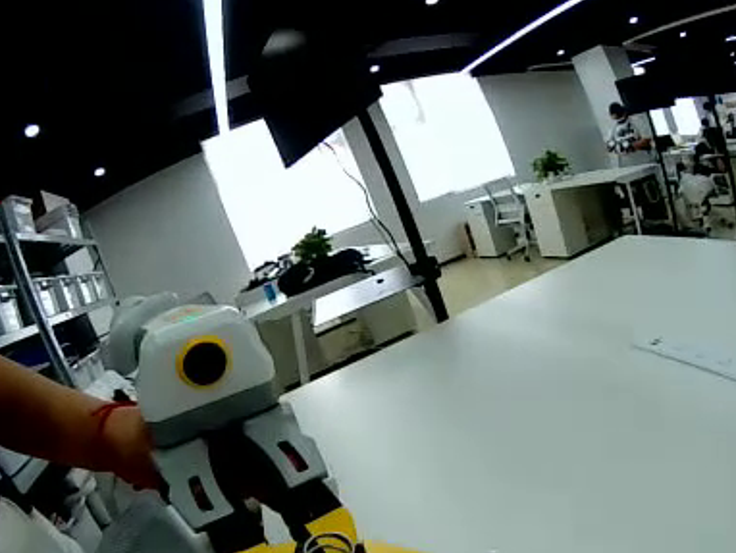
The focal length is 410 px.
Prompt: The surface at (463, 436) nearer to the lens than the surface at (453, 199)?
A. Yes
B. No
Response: A.

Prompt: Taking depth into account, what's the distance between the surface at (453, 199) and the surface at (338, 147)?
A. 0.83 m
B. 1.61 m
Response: B.

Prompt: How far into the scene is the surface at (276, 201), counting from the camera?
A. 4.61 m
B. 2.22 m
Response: A.

